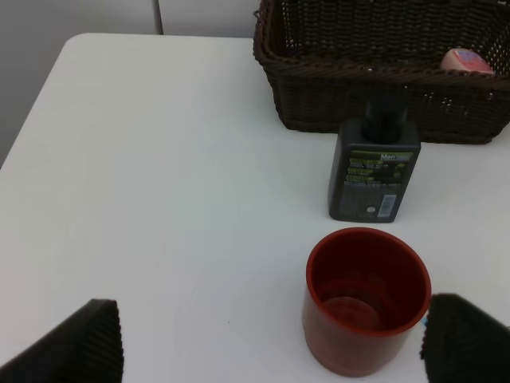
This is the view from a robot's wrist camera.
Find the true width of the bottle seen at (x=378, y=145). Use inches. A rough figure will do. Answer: around 3 in
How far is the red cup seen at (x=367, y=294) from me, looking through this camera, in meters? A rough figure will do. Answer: around 0.41 m
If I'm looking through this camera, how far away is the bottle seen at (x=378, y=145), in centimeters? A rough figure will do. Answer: around 40 cm
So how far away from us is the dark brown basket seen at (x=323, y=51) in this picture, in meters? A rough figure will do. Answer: around 0.64 m
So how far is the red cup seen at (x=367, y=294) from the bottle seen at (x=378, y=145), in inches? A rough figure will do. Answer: around 5 in
